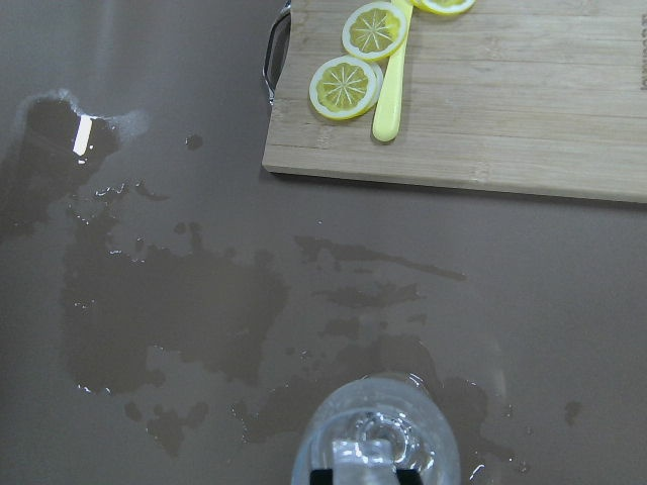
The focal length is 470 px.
The range from the camera to the point at 42,192 is 47.3 cm.
By my estimate, the point at 571,208 is 37.3 cm from the camera.
The scene depth at the point at 417,27 is 41.2 cm.
Seen from the camera, the point at 253,295 lies at a depth of 40.8 cm.
In the real scene, the point at 269,41 and the point at 455,163 are separated by 21.9 cm, point to point.
Of the point at 269,41 and the point at 455,163, the camera is farther from the point at 269,41.
